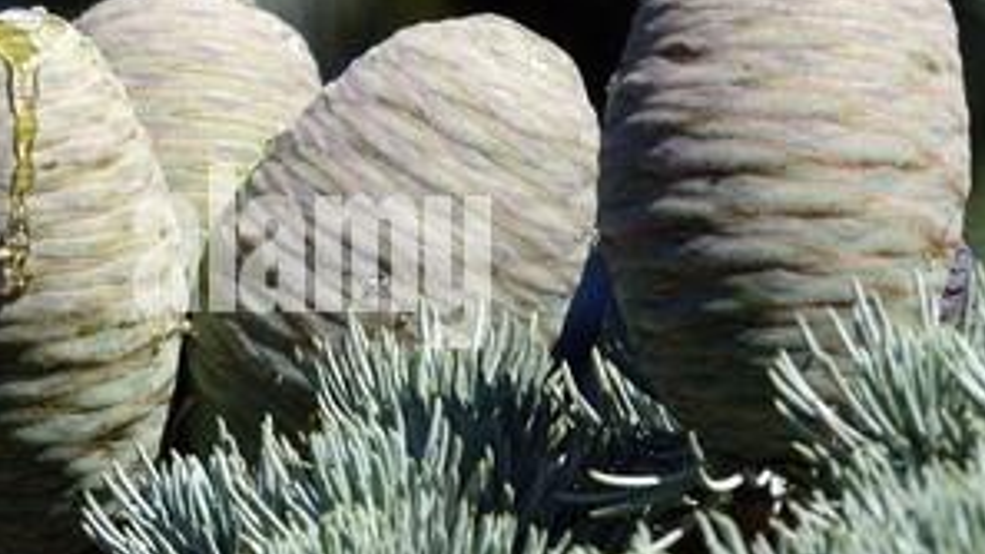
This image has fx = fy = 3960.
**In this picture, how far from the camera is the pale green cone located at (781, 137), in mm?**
530 millimetres

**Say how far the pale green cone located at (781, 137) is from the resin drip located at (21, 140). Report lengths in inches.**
4.4 inches

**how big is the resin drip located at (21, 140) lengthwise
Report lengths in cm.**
3.9 centimetres

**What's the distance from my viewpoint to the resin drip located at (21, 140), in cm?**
56.8 centimetres

